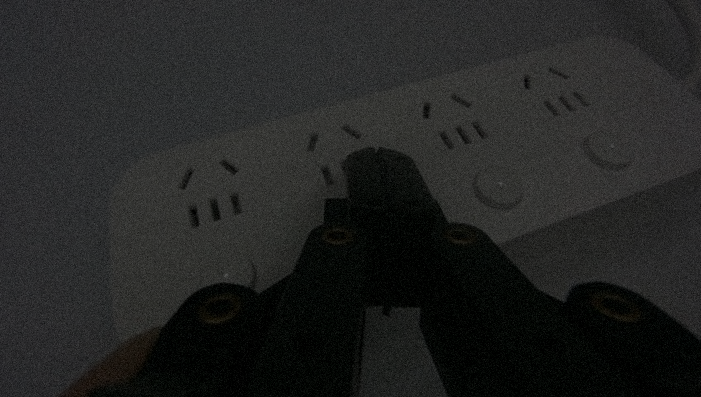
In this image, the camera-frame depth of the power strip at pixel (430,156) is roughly 11.9 cm.
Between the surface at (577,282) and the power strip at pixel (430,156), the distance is 7.0 cm.
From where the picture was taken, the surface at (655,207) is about 13.7 cm away.
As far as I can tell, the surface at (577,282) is 12.7 cm from the camera.
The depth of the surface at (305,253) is 7.2 cm.
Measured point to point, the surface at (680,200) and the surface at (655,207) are 1.5 cm apart.
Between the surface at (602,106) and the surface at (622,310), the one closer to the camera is the surface at (622,310).
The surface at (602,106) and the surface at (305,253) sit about 12.5 cm from each other.
